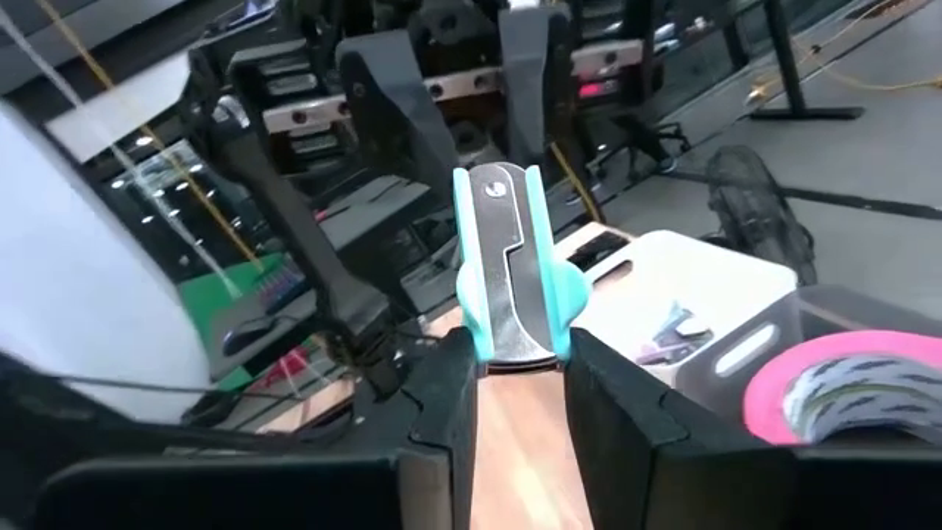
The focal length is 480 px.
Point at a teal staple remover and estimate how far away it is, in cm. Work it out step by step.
Position in the image: (521, 286)
Opposite edges: (460, 268), (574, 265)
Apparent size = sqrt((574 - 460)**2 + (268 - 265)**2) = 114 px
Physical size ~ 2.6 cm
Distance = focal length * physical size / apparent size = 480 * 2.6 / 114 = 10.9 cm
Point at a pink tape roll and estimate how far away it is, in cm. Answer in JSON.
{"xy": [855, 343], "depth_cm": 28.8}
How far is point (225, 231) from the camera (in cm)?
323.1
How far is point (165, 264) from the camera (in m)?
3.305
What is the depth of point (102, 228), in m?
2.982
